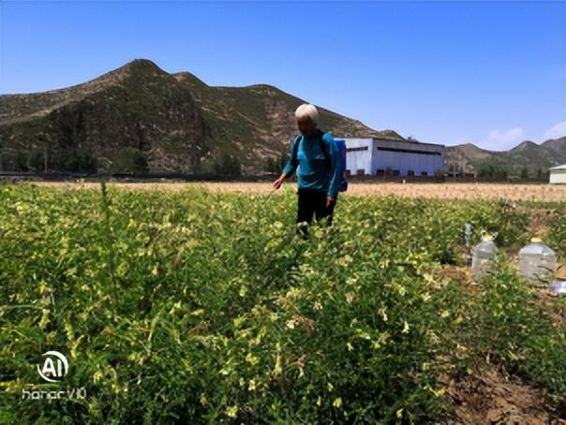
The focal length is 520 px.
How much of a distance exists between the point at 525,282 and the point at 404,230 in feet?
13.2

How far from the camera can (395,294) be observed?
252 cm

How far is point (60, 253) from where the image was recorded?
9.70 feet

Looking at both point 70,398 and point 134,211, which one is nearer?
point 70,398

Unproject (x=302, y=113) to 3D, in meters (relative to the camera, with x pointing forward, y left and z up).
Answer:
(5.14, -0.19, 0.97)

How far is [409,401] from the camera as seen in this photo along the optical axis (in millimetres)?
2465

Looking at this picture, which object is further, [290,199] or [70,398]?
[290,199]

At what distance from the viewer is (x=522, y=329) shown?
3443 millimetres

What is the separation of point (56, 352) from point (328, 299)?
123cm

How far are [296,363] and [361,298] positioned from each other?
432mm

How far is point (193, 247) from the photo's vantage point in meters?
3.25

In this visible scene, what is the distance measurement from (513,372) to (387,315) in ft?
5.57

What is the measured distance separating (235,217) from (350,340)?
6.20 feet

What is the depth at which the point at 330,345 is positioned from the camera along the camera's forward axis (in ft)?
7.91

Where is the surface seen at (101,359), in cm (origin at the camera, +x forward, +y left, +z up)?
(218, 76, -62)

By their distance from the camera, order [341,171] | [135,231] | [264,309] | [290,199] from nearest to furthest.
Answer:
[264,309] < [135,231] < [341,171] < [290,199]

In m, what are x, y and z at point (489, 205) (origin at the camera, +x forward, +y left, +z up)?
(11.52, -4.56, 0.16)

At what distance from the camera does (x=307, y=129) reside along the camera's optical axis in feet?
17.0

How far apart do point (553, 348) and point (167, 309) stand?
7.77ft

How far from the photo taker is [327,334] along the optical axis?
2.44 metres

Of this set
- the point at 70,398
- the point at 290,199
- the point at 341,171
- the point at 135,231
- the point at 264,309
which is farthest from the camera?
the point at 290,199

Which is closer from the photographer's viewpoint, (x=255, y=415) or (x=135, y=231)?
(x=255, y=415)

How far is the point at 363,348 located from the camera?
2.43 m
